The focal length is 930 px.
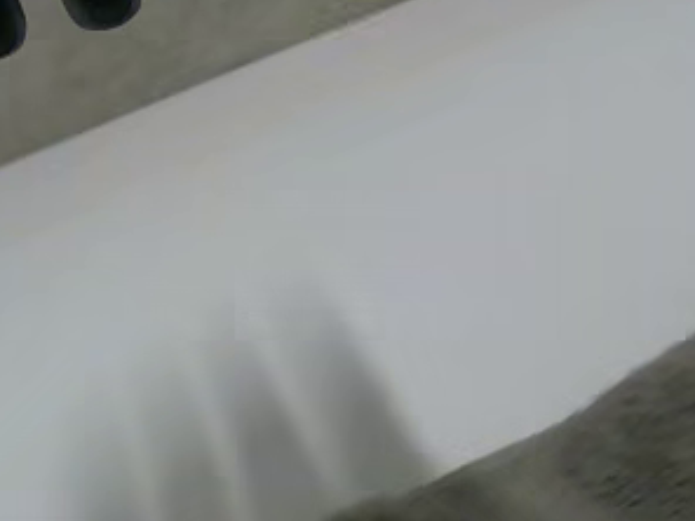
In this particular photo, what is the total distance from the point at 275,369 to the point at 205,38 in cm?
31.5

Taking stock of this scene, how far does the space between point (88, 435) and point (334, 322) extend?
114 mm

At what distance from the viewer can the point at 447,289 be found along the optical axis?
0.399 meters

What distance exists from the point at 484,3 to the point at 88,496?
1.367ft

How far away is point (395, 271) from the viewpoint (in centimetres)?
42.0

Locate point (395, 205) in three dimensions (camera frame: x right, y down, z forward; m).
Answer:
(0.024, -0.027, 0.461)

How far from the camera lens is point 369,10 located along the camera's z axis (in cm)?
65.6

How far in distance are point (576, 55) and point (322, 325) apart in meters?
0.239

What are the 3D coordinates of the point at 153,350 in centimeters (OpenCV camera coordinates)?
(-8.8, 4.2, 42.3)

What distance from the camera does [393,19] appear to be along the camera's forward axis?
63.8cm

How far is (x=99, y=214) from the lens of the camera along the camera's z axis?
53.1 cm

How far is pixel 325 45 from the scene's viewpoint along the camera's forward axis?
631mm

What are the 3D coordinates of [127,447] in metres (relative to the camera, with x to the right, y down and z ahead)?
(-0.089, 0.076, 0.376)

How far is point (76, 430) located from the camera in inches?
15.40

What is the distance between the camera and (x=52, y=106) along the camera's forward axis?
617 millimetres

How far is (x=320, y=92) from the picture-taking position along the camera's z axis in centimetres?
57.9
